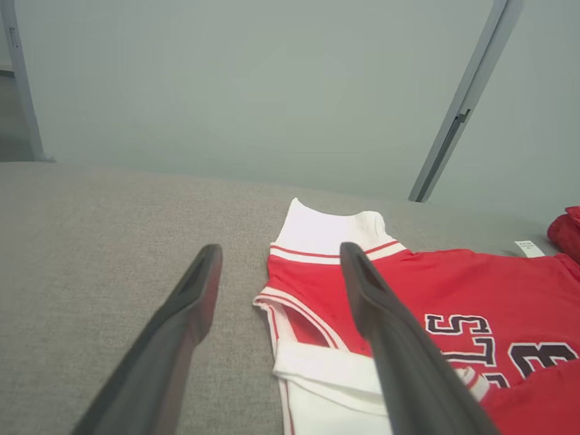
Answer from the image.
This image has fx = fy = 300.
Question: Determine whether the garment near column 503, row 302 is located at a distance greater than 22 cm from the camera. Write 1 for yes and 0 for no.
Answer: 1

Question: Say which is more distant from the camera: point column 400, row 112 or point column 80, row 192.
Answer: point column 400, row 112

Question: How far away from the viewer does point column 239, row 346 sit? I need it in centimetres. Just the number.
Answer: 21.1

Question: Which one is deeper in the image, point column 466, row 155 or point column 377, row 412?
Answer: point column 466, row 155

